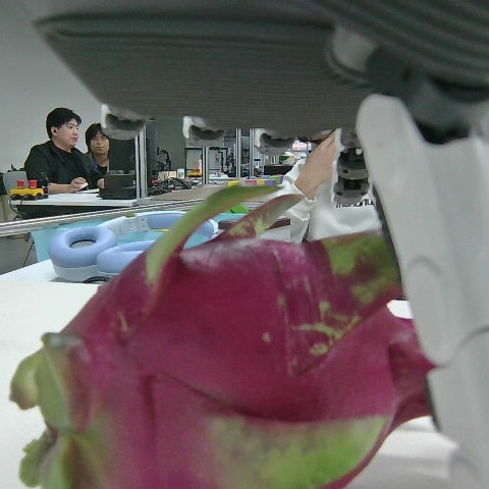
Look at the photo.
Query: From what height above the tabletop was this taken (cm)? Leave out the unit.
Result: 13.1
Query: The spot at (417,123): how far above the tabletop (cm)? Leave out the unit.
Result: 13.6
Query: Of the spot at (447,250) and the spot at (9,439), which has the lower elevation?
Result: spot at (9,439)
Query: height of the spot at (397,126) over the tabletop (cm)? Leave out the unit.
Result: 13.5
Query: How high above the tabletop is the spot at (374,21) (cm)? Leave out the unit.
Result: 14.8
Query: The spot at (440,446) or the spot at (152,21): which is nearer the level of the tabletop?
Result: spot at (440,446)
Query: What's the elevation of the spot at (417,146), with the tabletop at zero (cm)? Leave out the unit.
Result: 13.2
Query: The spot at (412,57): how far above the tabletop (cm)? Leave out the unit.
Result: 14.4
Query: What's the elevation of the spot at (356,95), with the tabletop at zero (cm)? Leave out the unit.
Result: 14.2
